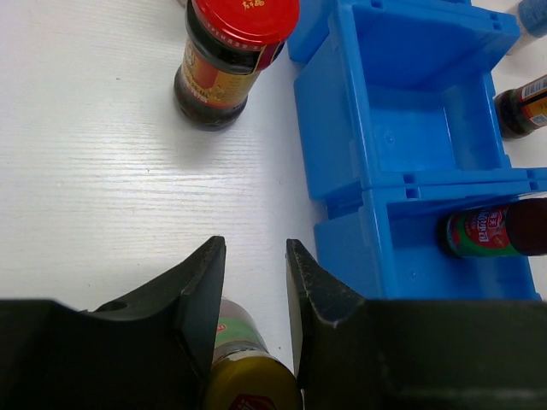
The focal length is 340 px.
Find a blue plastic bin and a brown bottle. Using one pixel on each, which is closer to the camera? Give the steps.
Blue plastic bin: at (394, 91), depth ≈ 39.4 cm
Brown bottle: at (508, 230), depth ≈ 30.2 cm
Compare the depths: 30.2 < 39.4
Closer to the camera: brown bottle
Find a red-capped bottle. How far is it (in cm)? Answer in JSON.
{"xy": [238, 36], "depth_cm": 18.9}
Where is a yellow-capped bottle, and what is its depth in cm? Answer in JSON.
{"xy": [249, 379], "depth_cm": 9.6}
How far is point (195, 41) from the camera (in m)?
0.21
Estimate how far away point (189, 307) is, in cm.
9.1
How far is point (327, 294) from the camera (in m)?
0.08
